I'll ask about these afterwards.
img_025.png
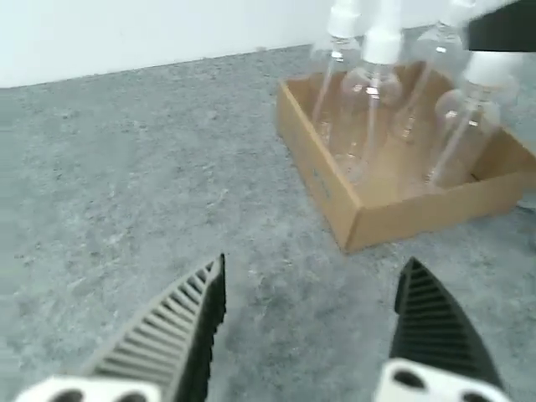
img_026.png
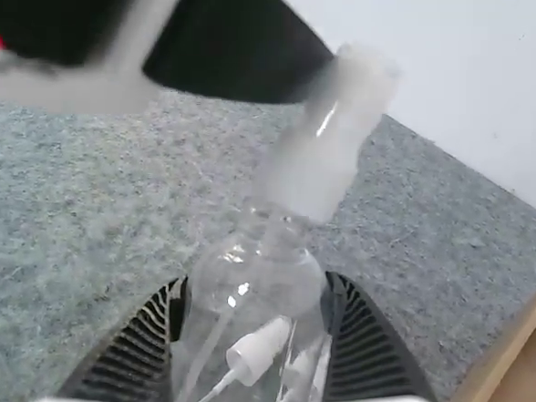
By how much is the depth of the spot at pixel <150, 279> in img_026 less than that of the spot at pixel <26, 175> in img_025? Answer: 0.041 metres
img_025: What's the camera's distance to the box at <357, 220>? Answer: Approximately 0.224 metres
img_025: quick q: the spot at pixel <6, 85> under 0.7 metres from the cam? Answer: Yes
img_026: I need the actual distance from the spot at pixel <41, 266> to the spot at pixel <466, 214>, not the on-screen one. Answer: Approximately 0.304 metres
